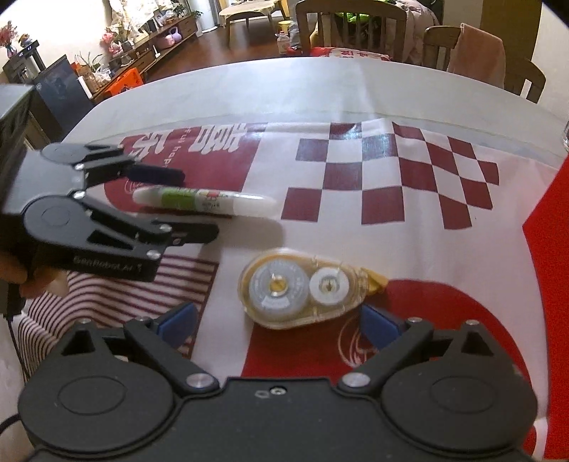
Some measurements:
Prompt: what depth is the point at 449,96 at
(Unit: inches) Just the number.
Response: 10.7

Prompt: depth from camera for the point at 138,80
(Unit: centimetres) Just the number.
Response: 204.3

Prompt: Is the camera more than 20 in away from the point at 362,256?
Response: no

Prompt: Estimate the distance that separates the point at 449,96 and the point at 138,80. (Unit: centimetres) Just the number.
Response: 283.8

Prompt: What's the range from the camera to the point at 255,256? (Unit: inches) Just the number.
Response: 7.4

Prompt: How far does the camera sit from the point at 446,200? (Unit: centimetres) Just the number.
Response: 18.1

